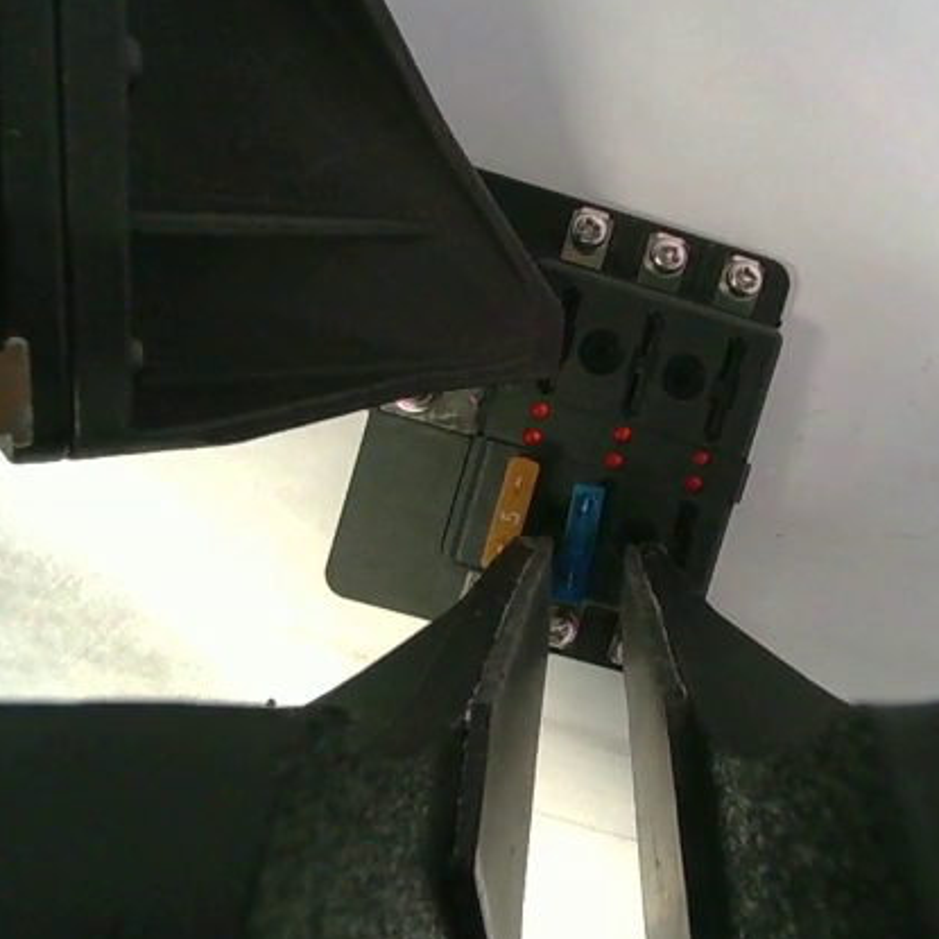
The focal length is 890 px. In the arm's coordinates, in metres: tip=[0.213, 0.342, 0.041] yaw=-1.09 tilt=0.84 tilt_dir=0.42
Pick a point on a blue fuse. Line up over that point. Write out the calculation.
Blue fuse: pixel (587, 537)
Where the gripper would land: (565, 547)
Gap right in the image ≈ 0.005 m
Gap up in the image ≈ 0.002 m
Image right, in the arm's axes = (cos(yaw), sin(yaw)) = (cos(-1.09), sin(-1.09)) = (0.462, -0.887)
Image up, in the arm's axes = (-sin(yaw), cos(yaw)) = (0.887, 0.462)
Move = gap right * image right + gap up * image up = 0.005 * (0.462, -0.887) + 0.002 * (0.887, 0.462) = (0.004, -0.004) m
Goal = tip + move = (0.213, 0.342) + (0.004, -0.004) = (0.217, 0.338) m
Distance to move = sqrt(0.004^2 + (-0.004)^2) = 0.006 m
Lined up before the move (within 0.02 m)? 0.006 < 0.02, so yes
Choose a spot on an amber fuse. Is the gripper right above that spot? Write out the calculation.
Amber fuse: pixel (512, 514)
Where the gripper would land: (565, 547)
Gap right in the image ≈ -0.009 m
Gap up in the image ≈ 0.006 m
Image right, in the arm's axes = (cos(yaw), sin(yaw)) = (cos(-1.09), sin(-1.09)) = (0.462, -0.887)
Image up, in the arm's axes = (-sin(yaw), cos(yaw)) = (0.887, 0.462)
Move = gap right * image right + gap up * image up = -0.009 * (0.462, -0.887) + 0.006 * (0.887, 0.462) = (0.001, 0.011) m
Goal = tip + move = (0.213, 0.342) + (0.001, 0.011) = (0.214, 0.353) m
Distance to move = sqrt(0.001^2 + 0.011^2) = 0.011 m
Lined up (within 0.02 m)? 0.011 < 0.02, so yes
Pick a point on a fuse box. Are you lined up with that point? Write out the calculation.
Fuse box: pixel (664, 367)
Where the gripper would land: (565, 547)
Gap right in the image ≈ 0.018 m
Gap up in the image ≈ 0.033 m
Image right, in the arm's axes = (cos(yaw), sin(yaw)) = (cos(-1.09), sin(-1.09)) = (0.462, -0.887)
Image up, in the arm's axes = (-sin(yaw), cos(yaw)) = (0.887, 0.462)
Move = gap right * image right + gap up * image up = 0.018 * (0.462, -0.887) + 0.033 * (0.887, 0.462) = (0.038, -0.001) m
Goal = tip + move = (0.213, 0.342) + (0.038, -0.001) = (0.251, 0.341) m
Distance to move = sqrt(0.038^2 + (-0.001)^2) = 0.038 m
Lined up (within 0.02 m)? 0.038 >= 0.02, so no
